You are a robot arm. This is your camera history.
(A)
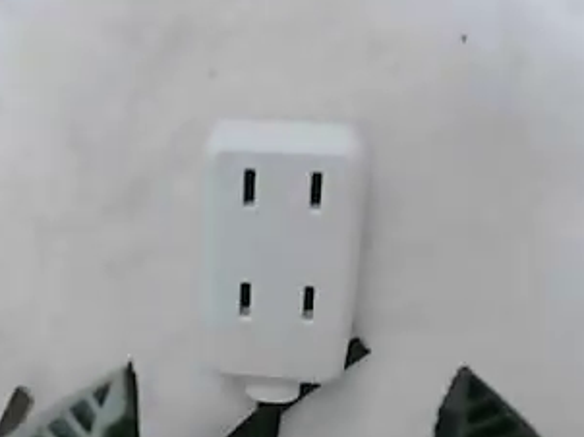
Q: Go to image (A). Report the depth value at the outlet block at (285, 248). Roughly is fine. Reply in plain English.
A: Somewhere near 17 centimeters.
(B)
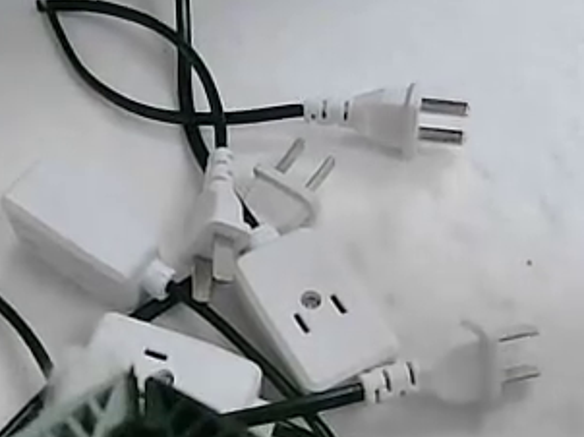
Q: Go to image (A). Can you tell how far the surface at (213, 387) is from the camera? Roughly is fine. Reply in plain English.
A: Depth: 18 centimeters.
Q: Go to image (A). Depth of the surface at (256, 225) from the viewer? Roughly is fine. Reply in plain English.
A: Somewhere near 17 centimeters.
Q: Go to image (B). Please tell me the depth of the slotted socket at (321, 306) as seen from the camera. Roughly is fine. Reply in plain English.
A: Estimated at 23 centimeters.
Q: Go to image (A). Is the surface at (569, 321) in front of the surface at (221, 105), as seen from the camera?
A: No.
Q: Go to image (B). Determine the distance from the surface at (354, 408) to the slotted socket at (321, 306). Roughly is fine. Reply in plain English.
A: Straight line: 3 centimeters.
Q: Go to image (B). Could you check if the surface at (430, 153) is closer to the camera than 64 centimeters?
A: Yes.
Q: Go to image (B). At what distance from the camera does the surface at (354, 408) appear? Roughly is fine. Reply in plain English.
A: Close to 23 centimeters.
